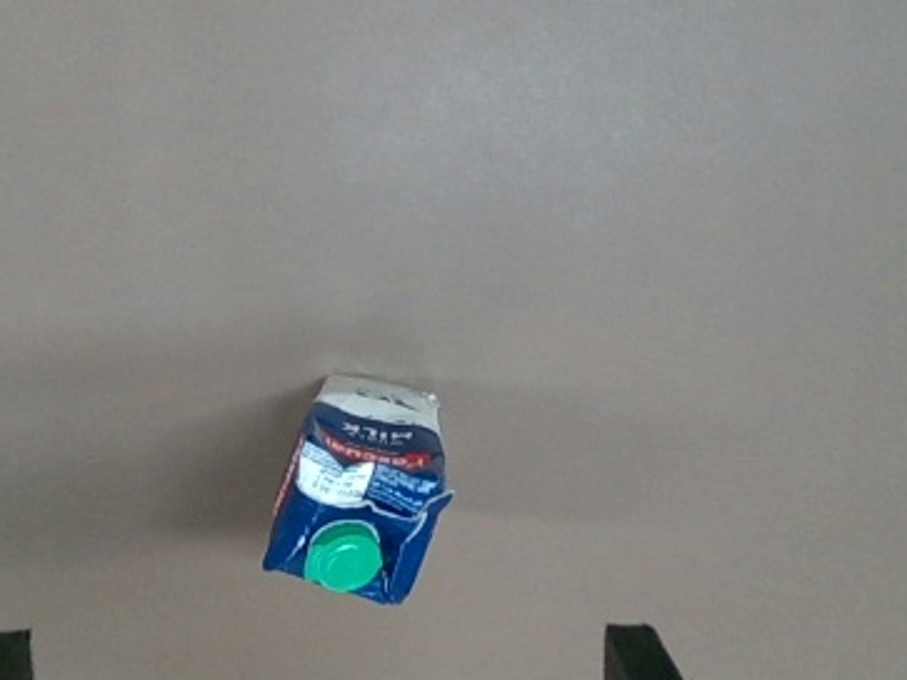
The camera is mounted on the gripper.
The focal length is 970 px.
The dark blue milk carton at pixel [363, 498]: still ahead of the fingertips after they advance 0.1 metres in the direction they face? yes
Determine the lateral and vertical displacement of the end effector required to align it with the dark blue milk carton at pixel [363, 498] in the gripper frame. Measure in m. 0.004 metres to the right; 0.061 metres down
